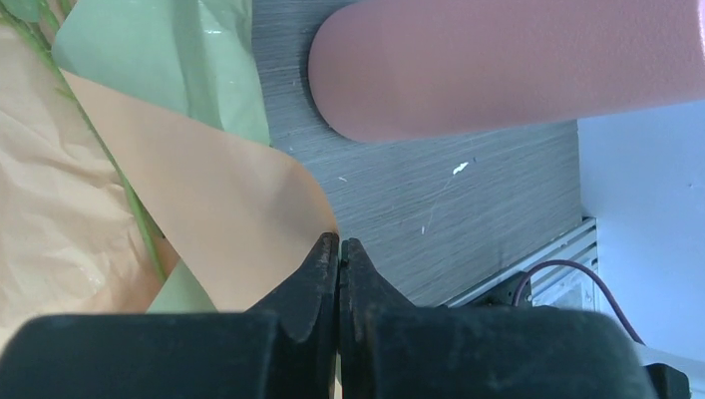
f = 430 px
Pixel (76, 154) — depth? A rough figure will do.
~27 cm
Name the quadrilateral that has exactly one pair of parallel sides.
A trapezoid (trapezium in British English)
Of the orange paper at (221, 218) and the salmon-pink vase at (520, 38), which sits deeper in the scene?
The salmon-pink vase
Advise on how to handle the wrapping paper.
Pinch it gently by a free edge so that it doesn't tear or crush the stems.
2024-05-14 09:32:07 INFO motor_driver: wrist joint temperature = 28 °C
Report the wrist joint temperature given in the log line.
28 °C
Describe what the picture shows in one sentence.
A dark gripper is over a grey wood-grain surface with green stems among peach and pale green wrapping sheets on the left and a smooth pink rounded object at the upper right.
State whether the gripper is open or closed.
Closed, or nearly so
